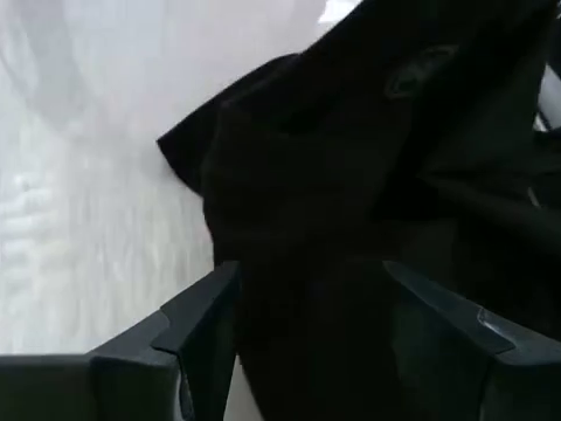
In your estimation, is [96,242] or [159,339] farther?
[96,242]

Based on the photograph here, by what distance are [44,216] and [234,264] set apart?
0.128 meters

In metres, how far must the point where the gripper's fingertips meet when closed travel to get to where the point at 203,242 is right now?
0.104

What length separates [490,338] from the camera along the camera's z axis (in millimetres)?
63

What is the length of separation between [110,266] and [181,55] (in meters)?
0.144

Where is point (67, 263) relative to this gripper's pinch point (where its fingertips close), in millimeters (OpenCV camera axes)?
(-108, 5, 65)

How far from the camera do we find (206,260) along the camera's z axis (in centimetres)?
19.8

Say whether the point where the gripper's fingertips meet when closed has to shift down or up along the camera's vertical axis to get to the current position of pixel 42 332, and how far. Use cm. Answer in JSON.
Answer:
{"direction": "down", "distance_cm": 3.3}

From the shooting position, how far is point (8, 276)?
0.165 meters

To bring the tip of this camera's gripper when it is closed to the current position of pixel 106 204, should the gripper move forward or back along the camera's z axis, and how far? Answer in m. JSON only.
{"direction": "forward", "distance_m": 0.083}

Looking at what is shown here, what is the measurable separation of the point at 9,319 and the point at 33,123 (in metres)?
0.101

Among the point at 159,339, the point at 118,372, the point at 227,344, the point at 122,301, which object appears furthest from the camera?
the point at 122,301

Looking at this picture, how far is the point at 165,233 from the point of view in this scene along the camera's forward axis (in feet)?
0.644

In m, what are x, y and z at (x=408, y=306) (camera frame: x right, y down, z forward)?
(0.029, 0.022, 0.085)

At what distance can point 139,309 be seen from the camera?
17.8 centimetres

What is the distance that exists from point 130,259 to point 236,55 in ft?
0.515

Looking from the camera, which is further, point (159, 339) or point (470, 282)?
point (470, 282)

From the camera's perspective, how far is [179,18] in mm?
257

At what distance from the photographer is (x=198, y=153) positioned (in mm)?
212

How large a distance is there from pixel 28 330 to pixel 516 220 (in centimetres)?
23.6

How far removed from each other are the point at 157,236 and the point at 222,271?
0.358ft

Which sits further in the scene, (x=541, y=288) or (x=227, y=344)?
(x=541, y=288)

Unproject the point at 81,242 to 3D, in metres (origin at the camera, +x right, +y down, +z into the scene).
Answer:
(-0.097, 0.016, 0.181)

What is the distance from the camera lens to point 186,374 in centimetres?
6.0

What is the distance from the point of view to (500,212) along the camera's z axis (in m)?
0.196

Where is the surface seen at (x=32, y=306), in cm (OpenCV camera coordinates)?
(-11.0, 4.3, 16.3)

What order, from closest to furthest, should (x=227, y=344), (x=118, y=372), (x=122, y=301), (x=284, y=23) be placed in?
(x=118, y=372), (x=227, y=344), (x=122, y=301), (x=284, y=23)
